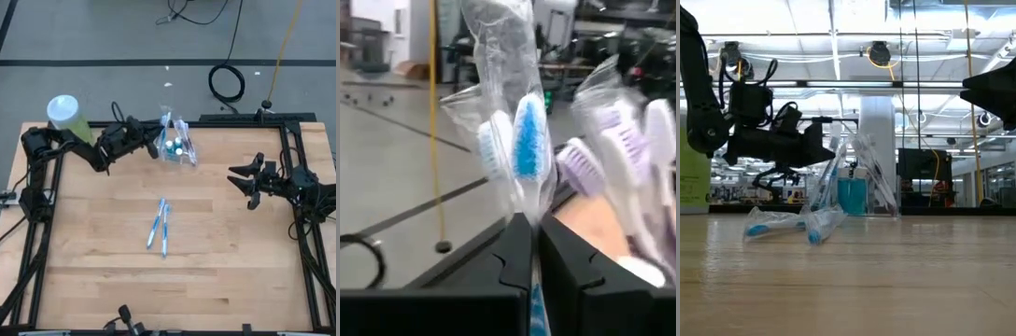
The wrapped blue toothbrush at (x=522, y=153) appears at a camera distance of 0.09 meters.
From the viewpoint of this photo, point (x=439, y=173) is 2.21 meters away.
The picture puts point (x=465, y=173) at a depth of 2.27 meters.
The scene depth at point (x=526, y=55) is 0.10 meters.
